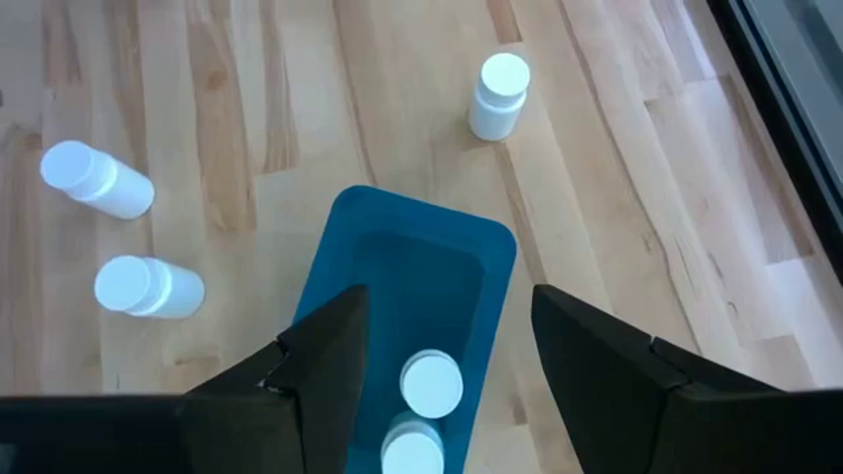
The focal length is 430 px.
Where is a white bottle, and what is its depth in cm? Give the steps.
Pixel: (83, 171)
Endpoints: (85, 203), (109, 155)
Apparent size = √((109 - 85)² + (203 - 155)²) = 54 px
Physical size ≈ 4.0 cm
Depth = focal length · physical size / apparent size = 430 · 4.0 / 54 = 31.9 cm
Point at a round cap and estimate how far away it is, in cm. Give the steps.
Pixel: (431, 377)
Endpoints: (417, 355), (447, 414)
Apparent size = √((447 - 417)² + (414 - 355)²) = 66 px
Physical size ≈ 3.7 cm
Depth = focal length · physical size / apparent size = 430 · 3.7 / 66 = 24.1 cm
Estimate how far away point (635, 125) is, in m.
0.38
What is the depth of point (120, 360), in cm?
32.8
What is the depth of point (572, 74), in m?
0.39
